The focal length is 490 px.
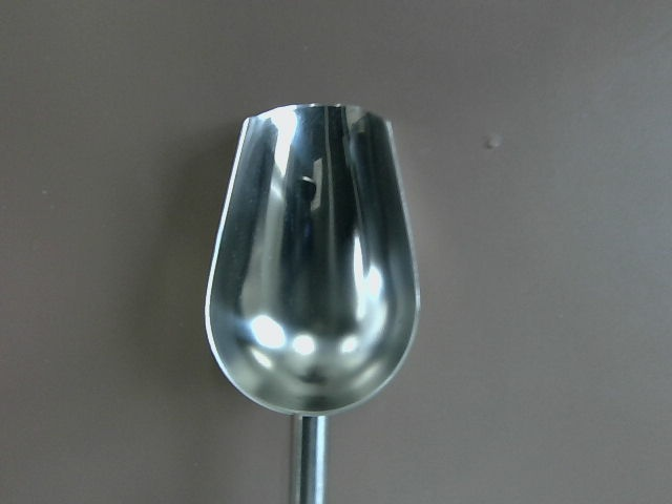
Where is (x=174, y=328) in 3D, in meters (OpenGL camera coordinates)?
(-0.086, -0.041, -0.258)

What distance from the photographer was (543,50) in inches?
8.88

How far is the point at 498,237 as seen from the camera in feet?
0.784

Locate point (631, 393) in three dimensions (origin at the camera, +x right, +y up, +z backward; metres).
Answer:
(0.149, -0.072, -0.244)

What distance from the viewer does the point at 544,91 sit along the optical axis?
22.8 centimetres

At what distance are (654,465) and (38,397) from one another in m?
0.332

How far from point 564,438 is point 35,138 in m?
0.314

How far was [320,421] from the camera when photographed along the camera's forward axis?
250mm

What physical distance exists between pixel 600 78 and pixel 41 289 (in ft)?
0.988

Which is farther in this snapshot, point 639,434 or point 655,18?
point 639,434

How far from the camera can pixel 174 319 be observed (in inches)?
10.13

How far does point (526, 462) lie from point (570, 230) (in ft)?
0.402

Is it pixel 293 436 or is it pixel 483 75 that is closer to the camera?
pixel 483 75

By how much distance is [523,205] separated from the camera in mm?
236

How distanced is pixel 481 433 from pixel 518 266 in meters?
0.090

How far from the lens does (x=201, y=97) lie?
0.241 meters

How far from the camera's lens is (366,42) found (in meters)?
0.231

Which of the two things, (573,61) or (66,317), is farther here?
(66,317)

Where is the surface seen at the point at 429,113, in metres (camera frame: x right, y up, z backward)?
(0.045, 0.066, -0.233)

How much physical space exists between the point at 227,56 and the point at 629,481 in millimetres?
297

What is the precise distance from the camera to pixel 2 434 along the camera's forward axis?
0.274m
